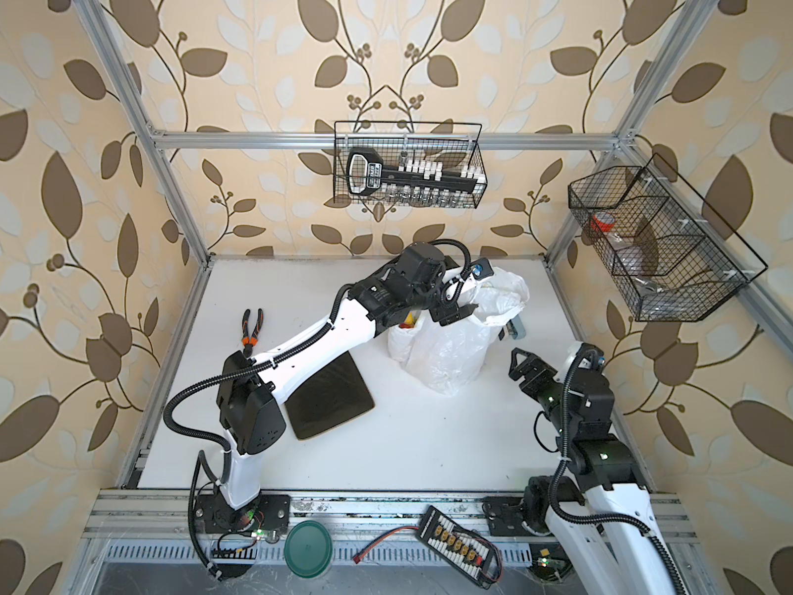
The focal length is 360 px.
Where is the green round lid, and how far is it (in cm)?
(308, 544), 63.1 cm
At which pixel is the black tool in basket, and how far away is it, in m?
(367, 175), 0.867 m
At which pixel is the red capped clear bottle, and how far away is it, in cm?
(603, 221), 89.4 cm
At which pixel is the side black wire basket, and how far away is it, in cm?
(670, 260), 74.8 cm
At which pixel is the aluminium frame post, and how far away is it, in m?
(106, 39), 0.768 m
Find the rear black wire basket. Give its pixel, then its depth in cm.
(443, 173), 83.0 cm
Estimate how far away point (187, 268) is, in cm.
118.7
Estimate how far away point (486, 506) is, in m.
0.759
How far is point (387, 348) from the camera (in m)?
0.915
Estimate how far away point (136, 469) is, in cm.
83.7
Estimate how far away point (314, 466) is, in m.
0.853
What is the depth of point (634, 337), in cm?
91.1
